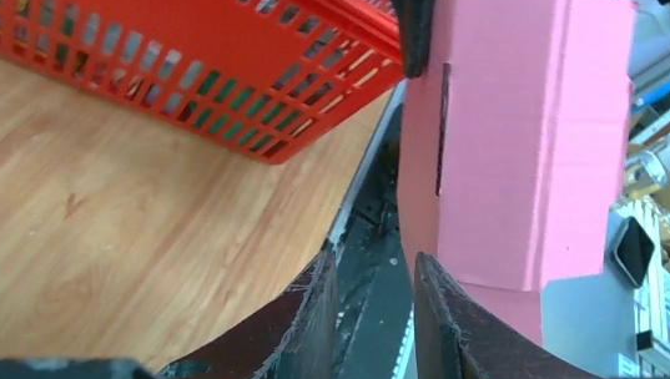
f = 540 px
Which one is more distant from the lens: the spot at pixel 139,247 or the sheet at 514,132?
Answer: The spot at pixel 139,247 is the farther one.
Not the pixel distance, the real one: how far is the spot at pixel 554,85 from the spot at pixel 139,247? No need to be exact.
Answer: The distance is about 40 centimetres.
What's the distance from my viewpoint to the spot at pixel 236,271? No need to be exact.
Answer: Roughly 49 centimetres.
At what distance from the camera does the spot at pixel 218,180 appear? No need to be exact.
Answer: Its depth is about 52 centimetres.
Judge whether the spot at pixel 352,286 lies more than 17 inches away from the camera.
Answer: Yep.
